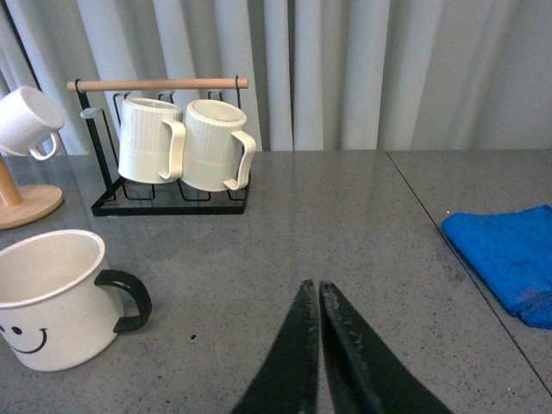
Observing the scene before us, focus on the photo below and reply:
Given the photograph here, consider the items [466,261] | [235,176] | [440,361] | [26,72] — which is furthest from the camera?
[26,72]

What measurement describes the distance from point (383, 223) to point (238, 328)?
0.832ft

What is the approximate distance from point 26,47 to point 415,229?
2.393ft

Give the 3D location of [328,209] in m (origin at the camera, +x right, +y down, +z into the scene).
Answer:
(0.077, -0.003, 0.512)

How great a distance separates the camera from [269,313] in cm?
33.9

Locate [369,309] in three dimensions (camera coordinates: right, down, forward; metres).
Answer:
(0.093, 0.098, 0.341)

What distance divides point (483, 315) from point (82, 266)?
38.9 cm

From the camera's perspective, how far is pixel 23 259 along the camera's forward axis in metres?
0.303

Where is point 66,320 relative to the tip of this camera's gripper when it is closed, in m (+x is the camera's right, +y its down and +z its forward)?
(-0.168, 0.061, 0.160)

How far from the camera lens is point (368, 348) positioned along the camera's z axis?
2.73 inches

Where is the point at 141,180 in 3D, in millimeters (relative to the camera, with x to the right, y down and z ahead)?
(-179, -40, 452)

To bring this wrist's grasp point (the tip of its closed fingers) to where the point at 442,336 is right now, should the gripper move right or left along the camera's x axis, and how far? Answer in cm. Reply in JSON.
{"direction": "right", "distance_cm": 14.3}

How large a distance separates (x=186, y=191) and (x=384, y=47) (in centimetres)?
43.1

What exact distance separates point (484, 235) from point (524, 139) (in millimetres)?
464

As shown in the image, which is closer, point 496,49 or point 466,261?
point 466,261

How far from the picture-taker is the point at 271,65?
63.5cm

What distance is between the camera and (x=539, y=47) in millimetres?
632

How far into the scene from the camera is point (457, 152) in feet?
2.260

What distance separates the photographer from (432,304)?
13.58 inches

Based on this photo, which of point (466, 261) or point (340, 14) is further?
point (340, 14)

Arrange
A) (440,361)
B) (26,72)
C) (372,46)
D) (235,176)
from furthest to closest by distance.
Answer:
(26,72)
(372,46)
(235,176)
(440,361)

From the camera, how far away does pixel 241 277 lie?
0.385 metres

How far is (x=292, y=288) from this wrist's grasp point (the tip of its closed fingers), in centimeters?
27.5

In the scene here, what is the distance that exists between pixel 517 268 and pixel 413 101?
1.377ft

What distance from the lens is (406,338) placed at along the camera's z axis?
0.310 m

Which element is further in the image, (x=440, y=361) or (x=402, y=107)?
(x=402, y=107)

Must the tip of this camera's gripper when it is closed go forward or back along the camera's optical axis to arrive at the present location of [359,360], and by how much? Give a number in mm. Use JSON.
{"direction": "back", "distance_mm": 33}
